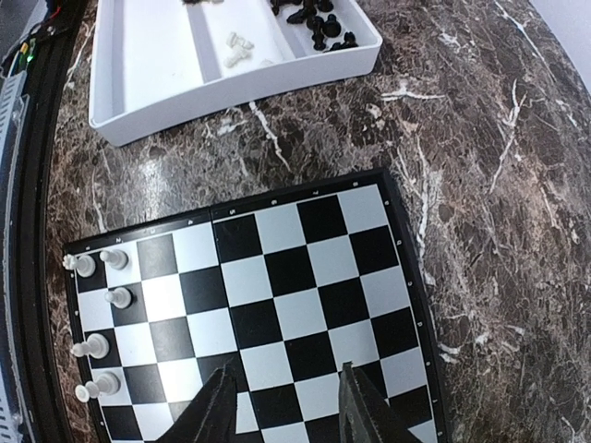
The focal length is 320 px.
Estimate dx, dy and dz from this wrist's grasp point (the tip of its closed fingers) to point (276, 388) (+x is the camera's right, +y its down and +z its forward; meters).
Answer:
(-0.008, 0.064, 0.108)

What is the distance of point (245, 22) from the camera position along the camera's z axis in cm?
29.5

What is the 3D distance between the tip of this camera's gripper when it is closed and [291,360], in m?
0.121

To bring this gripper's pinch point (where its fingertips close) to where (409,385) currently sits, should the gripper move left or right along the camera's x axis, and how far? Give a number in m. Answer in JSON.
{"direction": "right", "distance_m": 0.090}

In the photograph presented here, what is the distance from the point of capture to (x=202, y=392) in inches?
2.95

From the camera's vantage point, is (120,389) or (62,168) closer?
(120,389)

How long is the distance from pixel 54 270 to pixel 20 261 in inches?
2.04

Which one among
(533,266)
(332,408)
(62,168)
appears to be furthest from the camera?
(62,168)

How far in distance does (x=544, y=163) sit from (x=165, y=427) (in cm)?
43.4

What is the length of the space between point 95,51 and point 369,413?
0.355 meters

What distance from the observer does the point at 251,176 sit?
0.257 metres

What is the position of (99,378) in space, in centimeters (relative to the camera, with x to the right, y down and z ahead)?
(-14.4, 12.0, 19.3)

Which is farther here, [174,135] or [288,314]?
[174,135]

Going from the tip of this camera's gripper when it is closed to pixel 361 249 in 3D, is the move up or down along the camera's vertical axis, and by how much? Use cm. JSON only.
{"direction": "up", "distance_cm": 3.2}

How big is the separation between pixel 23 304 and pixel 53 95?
23.9 cm

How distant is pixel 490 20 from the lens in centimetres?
31.0

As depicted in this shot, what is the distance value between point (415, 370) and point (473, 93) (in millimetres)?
277

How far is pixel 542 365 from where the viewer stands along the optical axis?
0.696 feet

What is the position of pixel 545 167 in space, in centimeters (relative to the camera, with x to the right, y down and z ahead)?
(27.7, -5.9, 25.8)

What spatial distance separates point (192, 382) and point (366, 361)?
0.126m

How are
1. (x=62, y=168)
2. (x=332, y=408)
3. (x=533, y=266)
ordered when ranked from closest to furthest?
(x=332, y=408) < (x=533, y=266) < (x=62, y=168)

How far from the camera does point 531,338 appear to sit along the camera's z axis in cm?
21.9

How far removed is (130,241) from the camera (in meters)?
0.228

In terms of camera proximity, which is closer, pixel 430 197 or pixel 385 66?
pixel 430 197

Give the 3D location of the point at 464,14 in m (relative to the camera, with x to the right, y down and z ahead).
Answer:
(0.234, -0.275, 0.310)

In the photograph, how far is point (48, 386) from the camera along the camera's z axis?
21.2cm

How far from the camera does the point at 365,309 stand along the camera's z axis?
0.705ft
